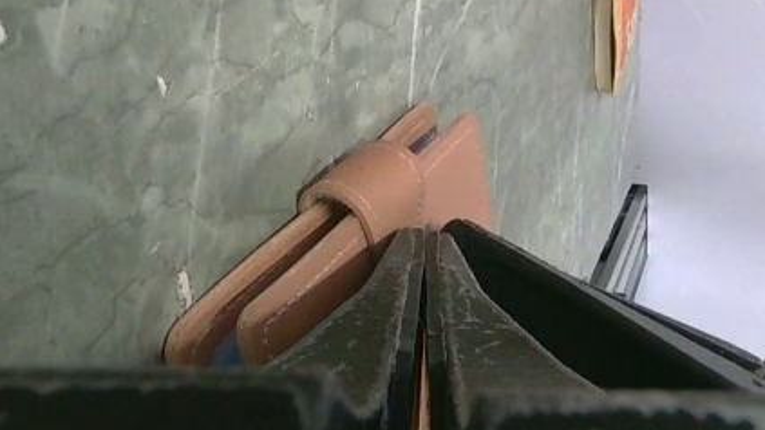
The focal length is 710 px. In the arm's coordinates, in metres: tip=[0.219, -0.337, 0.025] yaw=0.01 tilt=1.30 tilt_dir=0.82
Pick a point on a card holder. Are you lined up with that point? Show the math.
Card holder: pixel (328, 250)
Spot straight below the gripper: (340, 240)
Offset right in the picture ≈ -0.023 m
Offset up in the picture ≈ 0.003 m
Picture right, in the arm's axes = (cos(yaw), sin(yaw)) = (cos(0.01), sin(0.01)) = (1.000, 0.010)
Picture up, in the arm's axes = (-sin(yaw), cos(yaw)) = (-0.010, 1.000)
Move = offset right × picture right + offset up × picture up = -0.023 × (1.000, 0.010) + 0.003 × (-0.010, 1.000) = (-0.023, 0.003) m
Goal = tip + move = (0.219, -0.337) + (-0.023, 0.003) = (0.196, -0.334) m
Length of the move = √((-0.023)² + 0.003²) = 0.023 m
Lined up (within 0.02 m)? 0.023 ≥ 0.02, so no
